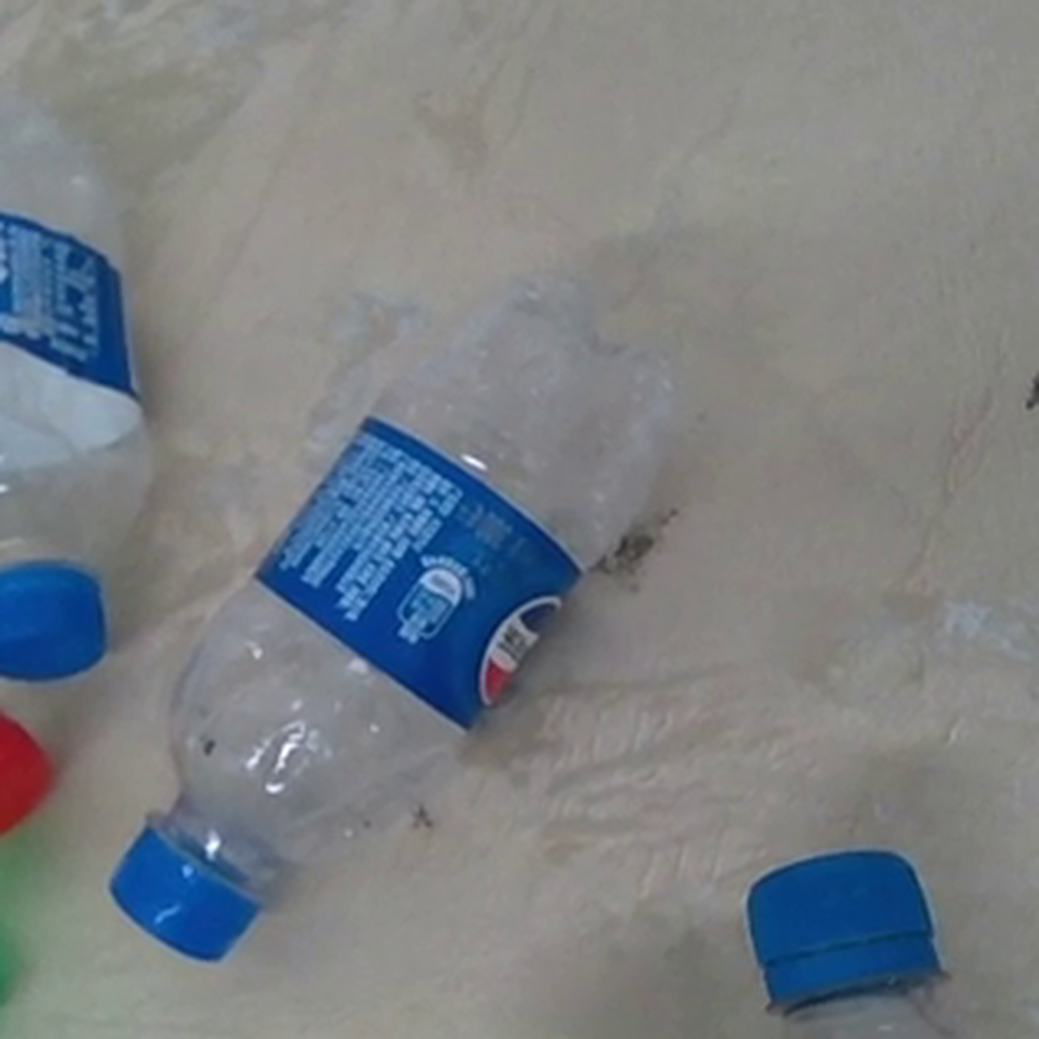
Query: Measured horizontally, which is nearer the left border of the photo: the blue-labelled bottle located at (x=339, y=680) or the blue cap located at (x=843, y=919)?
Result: the blue-labelled bottle
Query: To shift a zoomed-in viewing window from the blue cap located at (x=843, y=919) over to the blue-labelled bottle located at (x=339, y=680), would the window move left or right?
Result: left
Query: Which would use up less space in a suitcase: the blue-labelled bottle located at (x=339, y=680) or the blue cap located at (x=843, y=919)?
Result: the blue cap
